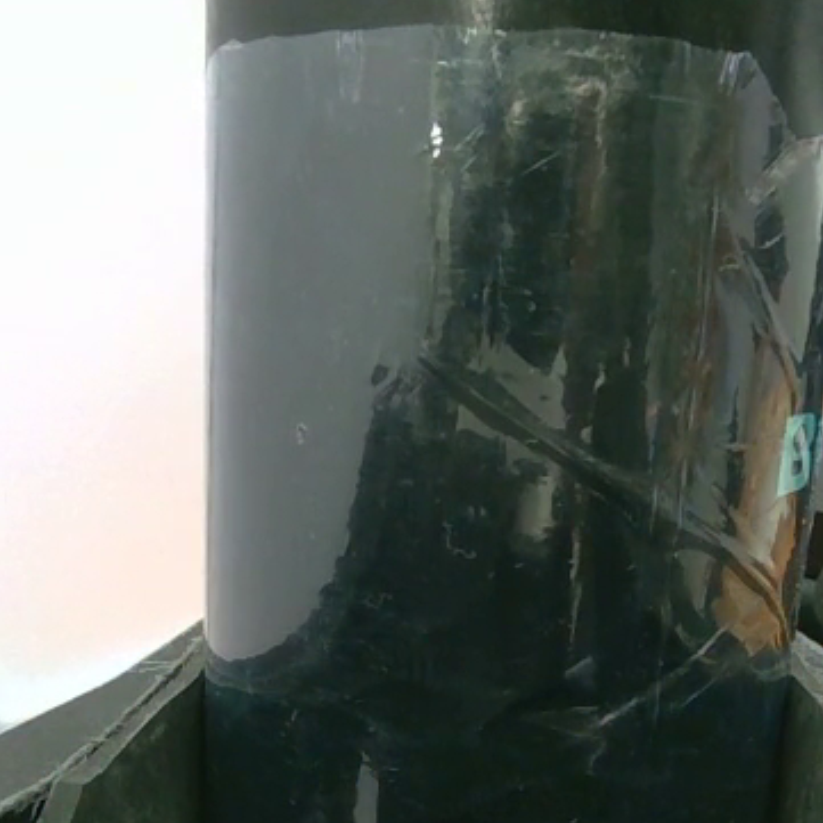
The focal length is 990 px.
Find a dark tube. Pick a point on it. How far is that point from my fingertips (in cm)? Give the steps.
Where the fingertips would meet: pixel (492, 623), depth ≈ 14.9 cm
Dark tube: pixel (534, 133), depth ≈ 7.4 cm
Forward = object depth - fingertip depth = 7.4 - 14.9 = -7.5 cm
Right of the fingertips ≈ 0.4 cm
Down from the fingertips ≈ -4.6 cm
Distance = sqrt(forward^2 + right^2 + down^2) = sqrt((-7.5)^2 + 0.4^2 + (-4.6)^2) = 8.8 cm
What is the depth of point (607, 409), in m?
0.081
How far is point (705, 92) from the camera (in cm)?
7.6
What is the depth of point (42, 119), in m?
0.570
